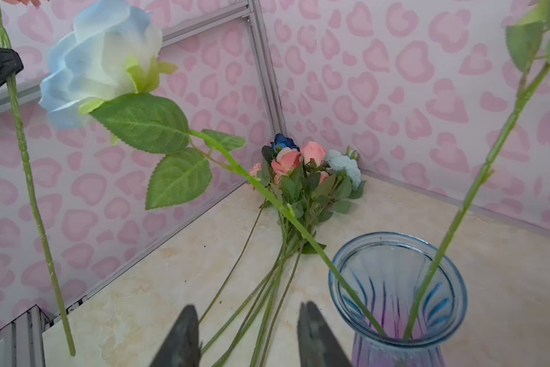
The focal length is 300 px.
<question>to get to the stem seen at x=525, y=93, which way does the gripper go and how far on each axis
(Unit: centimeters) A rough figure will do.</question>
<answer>19 cm right, 3 cm up and 14 cm forward in the gripper frame.</answer>
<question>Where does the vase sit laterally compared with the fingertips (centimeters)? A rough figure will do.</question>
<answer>13 cm right, more or less.</answer>
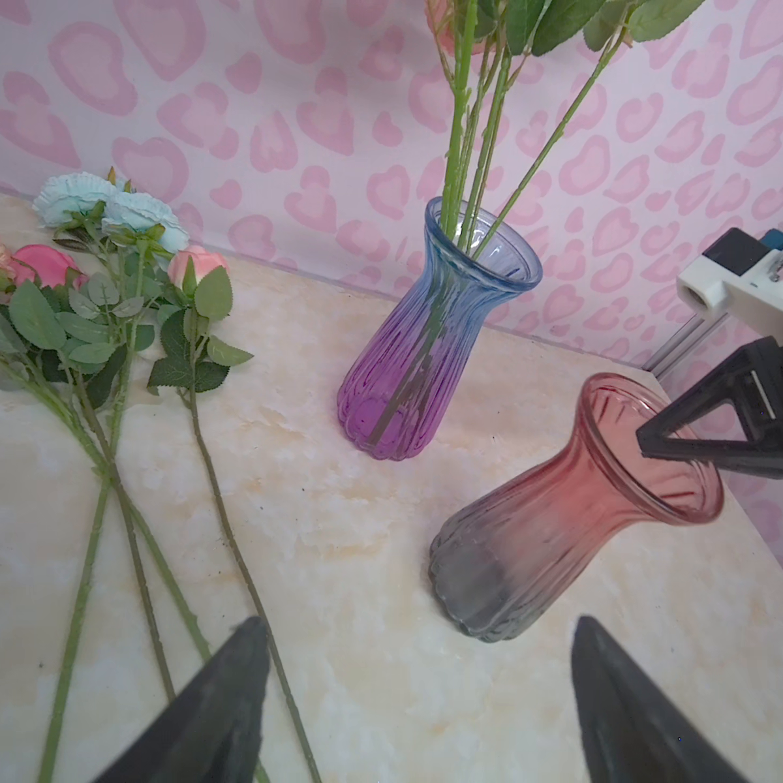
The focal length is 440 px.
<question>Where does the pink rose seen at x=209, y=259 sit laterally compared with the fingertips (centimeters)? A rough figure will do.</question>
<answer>21 cm left, more or less.</answer>
